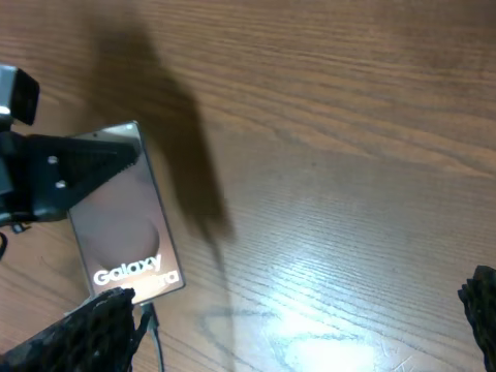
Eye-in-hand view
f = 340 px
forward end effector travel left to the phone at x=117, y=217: 19.0 cm
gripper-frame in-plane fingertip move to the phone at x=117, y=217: left 15.5 cm / down 8.2 cm
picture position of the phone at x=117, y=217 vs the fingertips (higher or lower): higher
